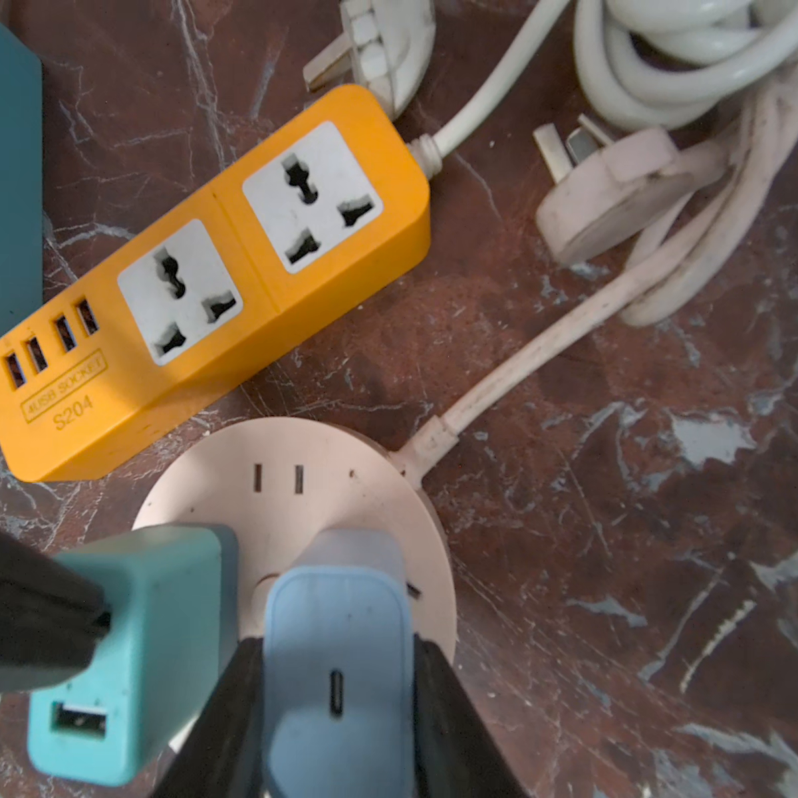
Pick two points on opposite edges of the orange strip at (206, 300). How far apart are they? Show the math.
Real span: about 15.7 cm
Edge pixels: (3, 451), (409, 151)
Span in the image = sqrt((409 - 3)^2 + (451 - 151)^2) = 505 px
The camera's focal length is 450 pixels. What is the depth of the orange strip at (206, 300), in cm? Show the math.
Depth = focal length * real span / span in the image = 450 * 15.7 / 505 = 14.0 cm
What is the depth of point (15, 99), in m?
0.185
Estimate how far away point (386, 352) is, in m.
0.158
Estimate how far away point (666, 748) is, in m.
0.131
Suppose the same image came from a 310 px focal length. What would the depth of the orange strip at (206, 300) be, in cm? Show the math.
Depth = focal length * real span / span in the image = 310 * 15.7 / 505 = 9.6 cm
